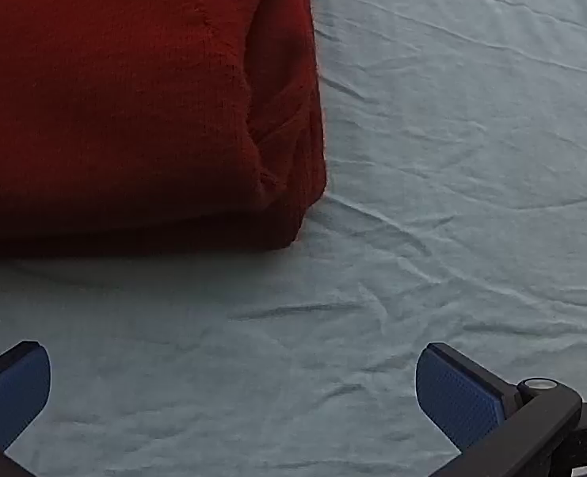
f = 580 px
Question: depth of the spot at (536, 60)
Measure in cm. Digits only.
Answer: 31.3

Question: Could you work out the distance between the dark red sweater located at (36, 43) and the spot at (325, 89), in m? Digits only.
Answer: 0.136

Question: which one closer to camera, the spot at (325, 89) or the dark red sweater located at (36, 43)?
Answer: dark red sweater located at (36, 43)

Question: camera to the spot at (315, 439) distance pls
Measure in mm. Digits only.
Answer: 220

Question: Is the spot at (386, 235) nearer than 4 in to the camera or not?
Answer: no

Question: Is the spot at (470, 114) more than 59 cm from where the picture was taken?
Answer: no

